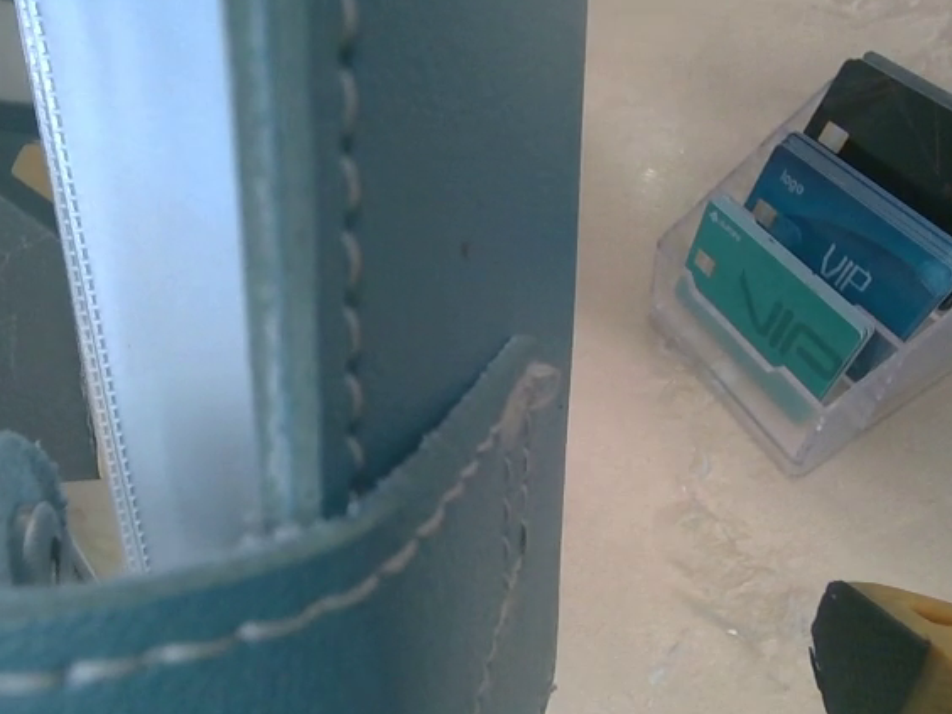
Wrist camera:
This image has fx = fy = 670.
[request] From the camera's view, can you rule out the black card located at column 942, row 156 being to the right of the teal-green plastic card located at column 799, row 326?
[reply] no
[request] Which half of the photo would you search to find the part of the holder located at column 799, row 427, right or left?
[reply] right
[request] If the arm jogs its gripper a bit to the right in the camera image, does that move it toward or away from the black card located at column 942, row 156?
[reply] toward
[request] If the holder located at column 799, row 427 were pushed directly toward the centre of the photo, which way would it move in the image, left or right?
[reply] left
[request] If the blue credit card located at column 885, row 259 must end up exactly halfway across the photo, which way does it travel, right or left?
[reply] left
